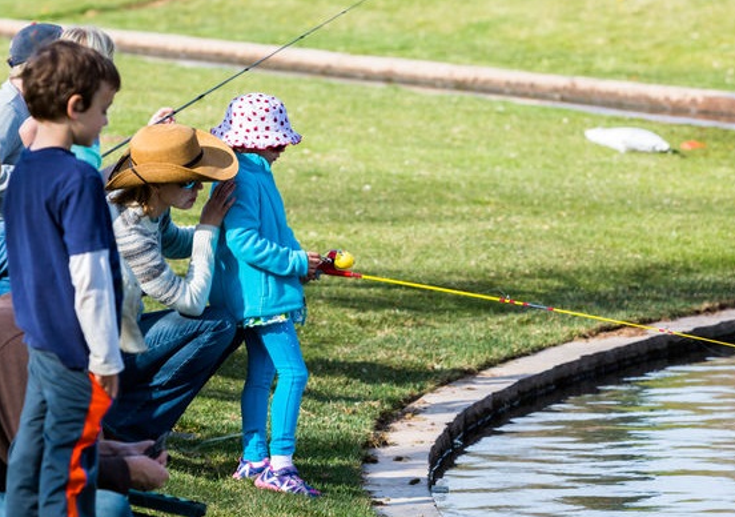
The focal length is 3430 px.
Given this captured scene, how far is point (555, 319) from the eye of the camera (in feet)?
61.2

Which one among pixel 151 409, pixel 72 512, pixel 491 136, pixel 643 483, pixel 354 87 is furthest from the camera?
pixel 354 87

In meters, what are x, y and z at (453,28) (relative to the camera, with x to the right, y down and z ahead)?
(1.25, -3.33, 49.74)

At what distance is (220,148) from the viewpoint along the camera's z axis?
11.5 meters

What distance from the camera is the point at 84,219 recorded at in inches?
304

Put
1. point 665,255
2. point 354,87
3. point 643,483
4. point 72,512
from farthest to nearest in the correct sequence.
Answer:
point 354,87 → point 665,255 → point 643,483 → point 72,512

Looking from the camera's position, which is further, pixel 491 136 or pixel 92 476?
pixel 491 136

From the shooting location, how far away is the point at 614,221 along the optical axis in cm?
2464

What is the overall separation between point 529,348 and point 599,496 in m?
4.30

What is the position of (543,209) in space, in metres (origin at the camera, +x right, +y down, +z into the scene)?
(1.31, -0.36, 25.43)

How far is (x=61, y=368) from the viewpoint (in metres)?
7.89

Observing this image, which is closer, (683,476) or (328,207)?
(683,476)

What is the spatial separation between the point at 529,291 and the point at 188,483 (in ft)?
26.2

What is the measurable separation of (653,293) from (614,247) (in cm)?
280

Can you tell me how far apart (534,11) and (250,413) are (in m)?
38.9

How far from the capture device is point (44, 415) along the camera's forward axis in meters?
8.03

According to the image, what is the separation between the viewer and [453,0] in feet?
173

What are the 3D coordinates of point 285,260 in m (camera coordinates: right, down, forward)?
(-0.29, 0.01, 12.01)

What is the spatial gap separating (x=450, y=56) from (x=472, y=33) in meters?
3.41

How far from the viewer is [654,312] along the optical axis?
18998mm

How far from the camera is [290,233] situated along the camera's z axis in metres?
12.6

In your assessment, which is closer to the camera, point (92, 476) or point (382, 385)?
point (92, 476)

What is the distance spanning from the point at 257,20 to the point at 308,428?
3794cm
